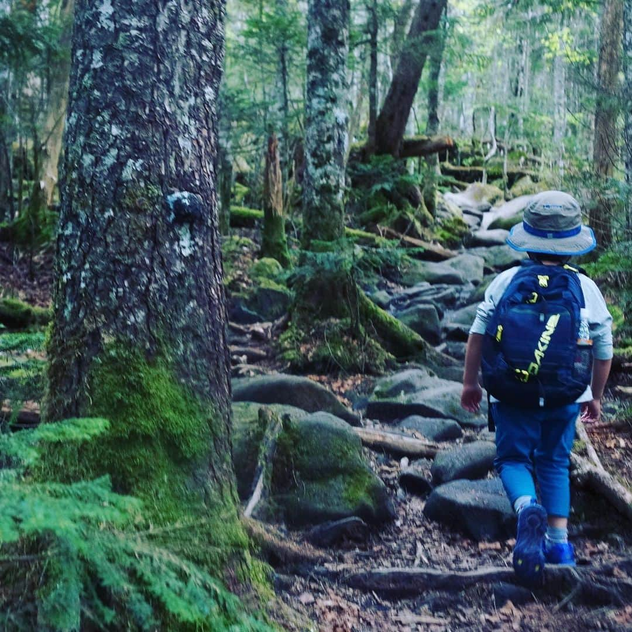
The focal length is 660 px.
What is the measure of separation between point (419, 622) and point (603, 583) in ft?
3.07

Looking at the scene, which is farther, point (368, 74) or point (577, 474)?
point (368, 74)

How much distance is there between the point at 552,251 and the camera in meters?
3.71

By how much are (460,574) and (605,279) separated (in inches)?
246

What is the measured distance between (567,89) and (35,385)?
16733mm

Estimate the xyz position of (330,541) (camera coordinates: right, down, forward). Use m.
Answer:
(0.09, 1.47, 4.29)

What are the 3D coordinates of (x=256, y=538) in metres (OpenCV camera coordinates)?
(-0.33, 1.22, 3.62)

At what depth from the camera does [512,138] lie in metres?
36.3

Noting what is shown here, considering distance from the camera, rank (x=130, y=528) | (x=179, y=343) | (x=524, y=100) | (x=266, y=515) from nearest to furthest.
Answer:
(x=130, y=528)
(x=179, y=343)
(x=266, y=515)
(x=524, y=100)

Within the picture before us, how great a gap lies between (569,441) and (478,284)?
1139cm

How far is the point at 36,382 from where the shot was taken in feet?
11.8

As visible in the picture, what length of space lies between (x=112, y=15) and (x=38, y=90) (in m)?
15.0

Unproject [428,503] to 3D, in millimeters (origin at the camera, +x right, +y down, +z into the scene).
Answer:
(810, 1356, 4762)

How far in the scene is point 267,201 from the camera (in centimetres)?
1328

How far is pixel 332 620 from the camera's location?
10.8ft

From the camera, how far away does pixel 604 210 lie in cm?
859

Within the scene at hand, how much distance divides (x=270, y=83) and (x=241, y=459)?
20669 mm

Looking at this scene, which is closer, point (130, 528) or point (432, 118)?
point (130, 528)

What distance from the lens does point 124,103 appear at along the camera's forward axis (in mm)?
3033

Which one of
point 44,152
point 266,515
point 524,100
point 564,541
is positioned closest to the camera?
point 564,541

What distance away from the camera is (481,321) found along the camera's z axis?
3.82 meters

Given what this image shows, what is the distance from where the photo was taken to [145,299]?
2.96 meters

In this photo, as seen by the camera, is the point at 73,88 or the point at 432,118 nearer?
the point at 73,88
